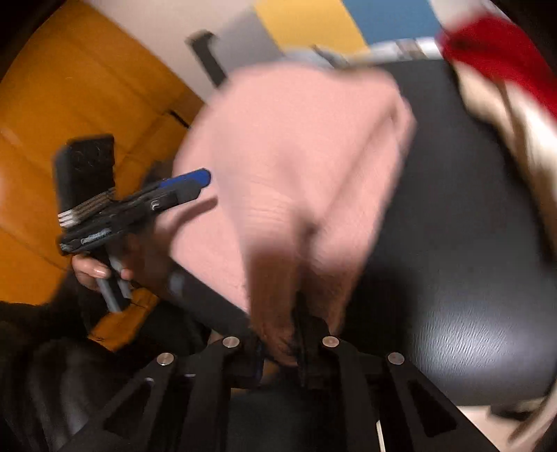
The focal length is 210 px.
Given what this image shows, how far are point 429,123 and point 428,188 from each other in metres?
0.119

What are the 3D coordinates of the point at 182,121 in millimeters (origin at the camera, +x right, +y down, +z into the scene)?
(-648, -836, 1190)

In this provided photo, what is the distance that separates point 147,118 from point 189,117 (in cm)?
32.9

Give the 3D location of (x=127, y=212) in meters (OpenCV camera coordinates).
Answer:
(-0.121, -0.025, 0.142)

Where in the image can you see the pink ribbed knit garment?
(295, 167)

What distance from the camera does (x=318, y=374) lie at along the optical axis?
0.065 meters

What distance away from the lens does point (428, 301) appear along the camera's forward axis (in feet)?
0.420

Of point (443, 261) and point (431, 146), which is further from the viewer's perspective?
point (431, 146)

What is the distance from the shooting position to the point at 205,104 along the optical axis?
1.335 meters

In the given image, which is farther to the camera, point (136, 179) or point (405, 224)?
point (136, 179)

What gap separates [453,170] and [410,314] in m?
0.151

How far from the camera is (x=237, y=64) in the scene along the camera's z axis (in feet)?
2.746

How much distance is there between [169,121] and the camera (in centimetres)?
112.1

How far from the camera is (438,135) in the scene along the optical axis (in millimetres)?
176

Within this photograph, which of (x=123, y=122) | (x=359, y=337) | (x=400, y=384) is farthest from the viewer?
(x=123, y=122)

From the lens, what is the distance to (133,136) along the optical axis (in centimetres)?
95.1

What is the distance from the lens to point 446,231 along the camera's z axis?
137 millimetres

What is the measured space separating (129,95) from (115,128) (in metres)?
0.274
